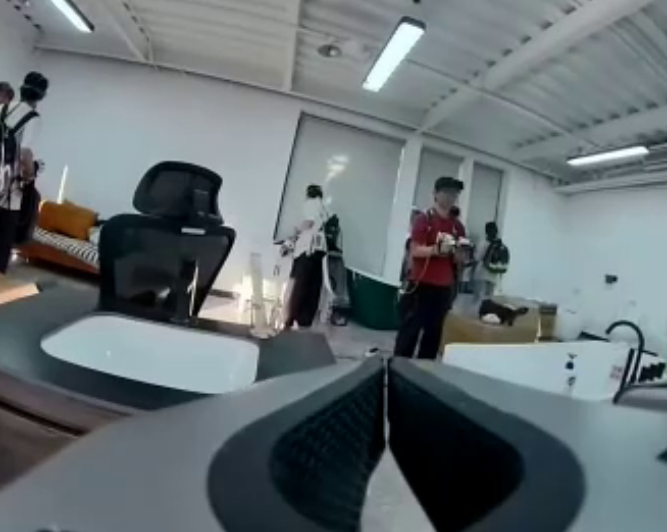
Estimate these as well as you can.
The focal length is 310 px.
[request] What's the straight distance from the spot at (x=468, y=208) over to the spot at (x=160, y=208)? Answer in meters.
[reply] 4.343 meters
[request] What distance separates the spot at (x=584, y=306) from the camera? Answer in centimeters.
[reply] I'd estimate 407.7 centimeters.
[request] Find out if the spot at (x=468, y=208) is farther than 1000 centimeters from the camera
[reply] No.
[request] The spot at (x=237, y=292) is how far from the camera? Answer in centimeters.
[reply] Depth: 392.0 centimeters.
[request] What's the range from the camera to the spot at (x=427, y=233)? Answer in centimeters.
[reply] Its depth is about 214.5 centimeters.
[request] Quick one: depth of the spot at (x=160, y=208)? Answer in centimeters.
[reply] Approximately 90.0 centimeters.
